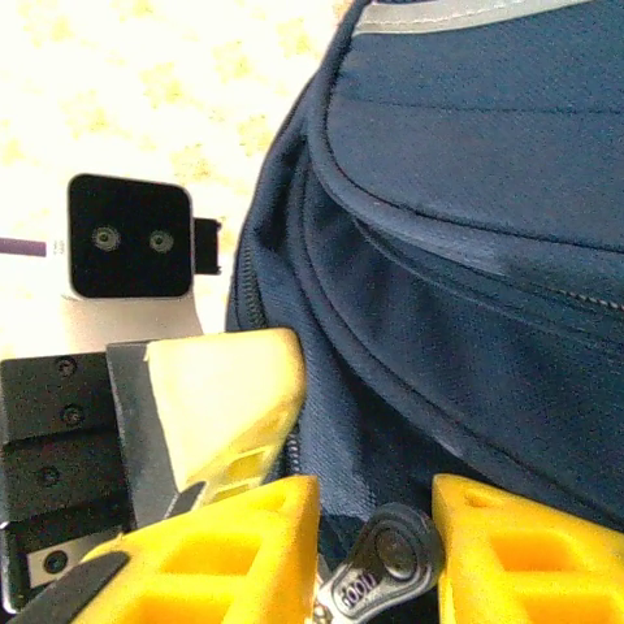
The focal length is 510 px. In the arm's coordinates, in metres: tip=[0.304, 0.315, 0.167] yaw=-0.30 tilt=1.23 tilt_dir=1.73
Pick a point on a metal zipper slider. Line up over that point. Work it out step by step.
Metal zipper slider: at (393, 564)
Going straight down, the gripper lands at: (396, 502)
Gap right in the picture ≈ 0.008 m
Gap up in the picture ≈ -0.011 m
Picture right, in the arm's axes = (cos(yaw), sin(yaw)) = (cos(-0.30), sin(-0.30)) = (0.955, -0.296)
Picture up, in the arm's axes = (-sin(yaw), cos(yaw)) = (0.296, 0.955)
Move = gap right × picture right + gap up × picture up = 0.008 × (0.955, -0.296) + (-0.011) × (0.296, 0.955) = (0.004, -0.013) m
Goal = tip + move = (0.304, 0.315) + (0.004, -0.013) = (0.308, 0.302) m
Distance to move = √(0.004² + (-0.013)²) = 0.014 m
Lined up before moving (within 0.02 m)? 0.014 < 0.02, so yes
